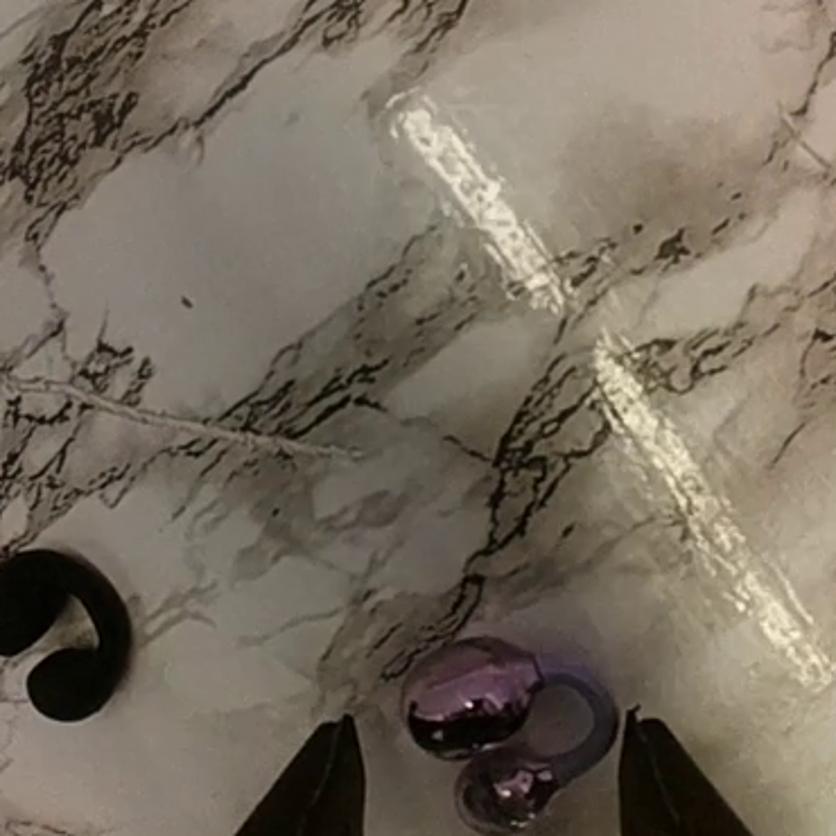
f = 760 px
(1) To stack the small earbud @ column 466, row 701 on top of the marble, which way across the picture must the small earbud @ column 466, row 701 be moved, left or right?
Solution: right
(2) For a loop over y counting down from height-1 in top-left-origin pixel coordinates, which is reached first, the small earbud @ column 466, row 701 or the marble?
Solution: the small earbud
(3) Suppose the marble is to be moved into the small earbud @ column 466, row 701's column of the photo. Is the needed shift toward the left?
Solution: yes
(4) Cutting away the image from the top down, is the small earbud @ column 466, row 701 gone before the marble?
Solution: no
